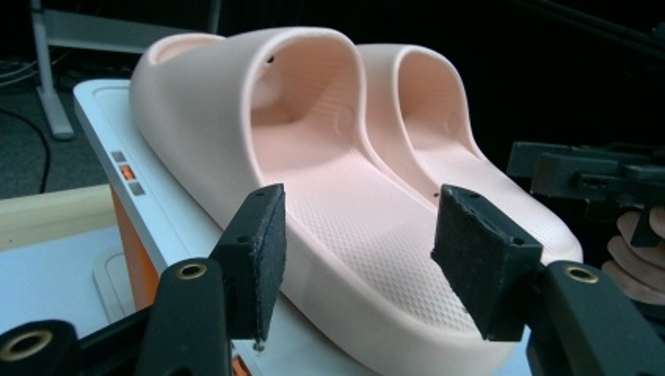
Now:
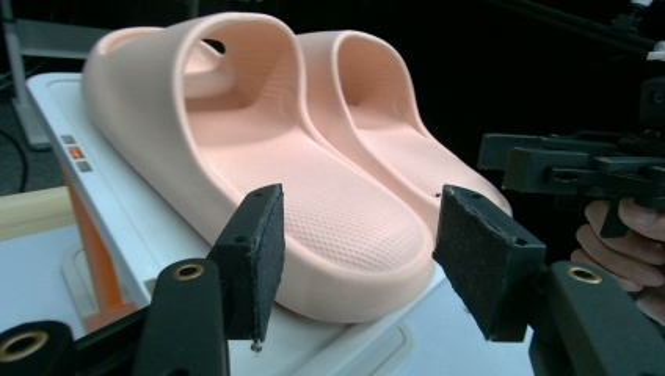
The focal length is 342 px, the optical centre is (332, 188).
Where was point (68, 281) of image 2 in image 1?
[99, 289]
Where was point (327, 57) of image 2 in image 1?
[387, 74]
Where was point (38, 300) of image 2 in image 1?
[70, 307]
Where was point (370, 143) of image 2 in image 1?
[429, 167]
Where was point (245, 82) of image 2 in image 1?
[294, 94]
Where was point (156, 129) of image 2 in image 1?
[217, 153]
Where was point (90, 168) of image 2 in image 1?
[142, 190]
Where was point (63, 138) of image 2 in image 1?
[113, 155]
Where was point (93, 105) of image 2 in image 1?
[143, 119]
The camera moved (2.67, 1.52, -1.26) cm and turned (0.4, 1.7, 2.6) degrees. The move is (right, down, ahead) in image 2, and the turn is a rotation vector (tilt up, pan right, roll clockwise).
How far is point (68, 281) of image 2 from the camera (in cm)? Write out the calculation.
In image 1: (99, 289)
Lens distortion: small
Without the rotation = (99, 289) rotated by (-0.4, -1.7, -2.6) degrees = (88, 305)
Parallax in y = 305 - 281 = 24 px
Pixels from centre = 305 - 188 = 117 px
Depth = (focal length * move down - pixels from centre * move ahead) / parallax = (342 * 1.52 - 117 * (-1.26)) / 24 = (519.84 - (-147.42)) / 24 = 667.26 / 24 = 27.8 cm
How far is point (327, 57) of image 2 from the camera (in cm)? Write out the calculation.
In image 1: (387, 74)
Lens distortion: small
Without the rotation = (387, 74) rotated by (-0.4, -1.7, -2.6) degrees = (371, 75)
Parallax in x = 371 - 327 = 44 px
Pixels from centre = 371 - 332 = 39 px
Depth = (focal length * move right - pixels from centre * move ahead) / parallax = (342 * 2.67 - 39 * (-1.26)) / 44 = (913.14 - (-49.14)) / 44 = 962.28 / 44 = 21.9 cm
